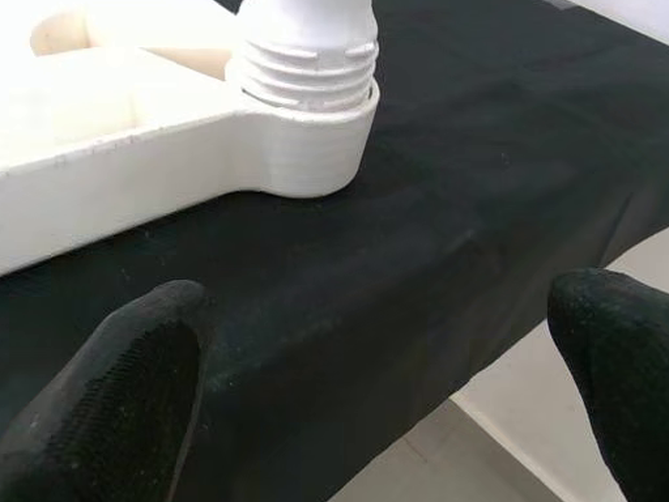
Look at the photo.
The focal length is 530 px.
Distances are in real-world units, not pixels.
The vector from the point at (182,181) to the point at (610,81) has a length of 296 millimetres.
Of the point at (366,182) and the point at (610,81), the one in front from the camera's view is the point at (366,182).
The distance of the point at (391,378) from the point at (192,173) is about 95 millimetres.
The camera is separated from the point at (192,173) by 169 millimetres.
The point at (391,378) has a depth from the camera of 183 millimetres.
Between the point at (92,358) and the point at (182,181), the one lying at greater depth is the point at (182,181).
